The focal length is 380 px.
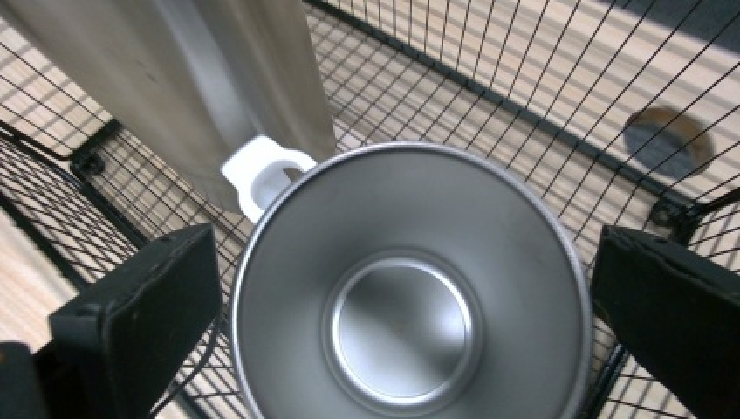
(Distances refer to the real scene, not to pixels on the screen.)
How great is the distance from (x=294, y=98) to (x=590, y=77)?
19.4 cm

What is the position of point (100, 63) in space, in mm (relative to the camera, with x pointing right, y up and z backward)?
(-77, 42, -108)

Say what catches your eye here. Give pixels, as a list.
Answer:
- steel cup (405,288)

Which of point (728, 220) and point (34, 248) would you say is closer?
point (728, 220)

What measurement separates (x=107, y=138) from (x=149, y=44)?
0.18 meters

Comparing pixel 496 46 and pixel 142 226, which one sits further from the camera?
pixel 496 46

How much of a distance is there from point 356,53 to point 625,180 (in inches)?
7.25

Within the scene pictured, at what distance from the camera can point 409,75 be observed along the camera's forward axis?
250 mm

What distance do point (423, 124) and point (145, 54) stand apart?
16.1cm

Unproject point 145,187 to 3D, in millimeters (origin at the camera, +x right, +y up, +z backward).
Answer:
(-138, 13, -233)

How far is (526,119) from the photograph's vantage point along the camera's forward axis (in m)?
0.23

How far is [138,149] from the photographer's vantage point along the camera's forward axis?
0.24 meters

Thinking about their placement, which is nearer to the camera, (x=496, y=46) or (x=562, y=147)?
(x=562, y=147)

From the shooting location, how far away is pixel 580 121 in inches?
8.92

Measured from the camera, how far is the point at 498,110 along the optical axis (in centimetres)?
23.5

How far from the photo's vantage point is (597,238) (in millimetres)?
201

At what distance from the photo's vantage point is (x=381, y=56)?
257 mm

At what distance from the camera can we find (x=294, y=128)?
0.534ft
